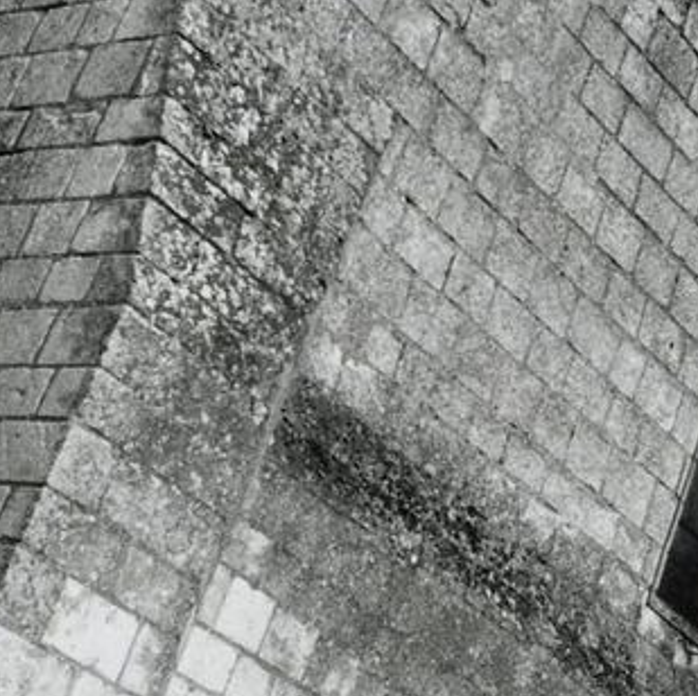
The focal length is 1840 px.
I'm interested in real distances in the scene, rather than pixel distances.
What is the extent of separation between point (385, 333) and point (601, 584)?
1.35 m

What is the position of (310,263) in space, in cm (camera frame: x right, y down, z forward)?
(-11, -25, 542)

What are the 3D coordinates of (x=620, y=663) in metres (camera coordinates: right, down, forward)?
(0.95, 1.10, 6.46)

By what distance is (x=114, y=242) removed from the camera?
501 centimetres

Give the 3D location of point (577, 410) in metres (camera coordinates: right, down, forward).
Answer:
(0.79, 0.22, 6.40)

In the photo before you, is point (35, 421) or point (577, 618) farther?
point (577, 618)

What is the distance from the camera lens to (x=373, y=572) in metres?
5.69

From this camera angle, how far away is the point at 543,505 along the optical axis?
20.5 feet

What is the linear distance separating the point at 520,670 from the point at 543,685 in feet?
0.41

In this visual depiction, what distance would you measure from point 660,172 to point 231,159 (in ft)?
6.87

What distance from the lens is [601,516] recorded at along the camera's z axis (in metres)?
6.47

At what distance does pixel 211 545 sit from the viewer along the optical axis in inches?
201

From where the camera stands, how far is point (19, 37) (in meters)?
5.73

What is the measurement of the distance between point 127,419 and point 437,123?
1661 mm

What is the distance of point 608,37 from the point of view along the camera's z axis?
21.6 feet

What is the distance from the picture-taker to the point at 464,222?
605 cm

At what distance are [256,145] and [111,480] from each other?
111 cm

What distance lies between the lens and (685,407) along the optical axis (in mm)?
6842

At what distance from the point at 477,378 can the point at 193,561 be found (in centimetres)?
139

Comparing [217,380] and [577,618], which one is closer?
[217,380]
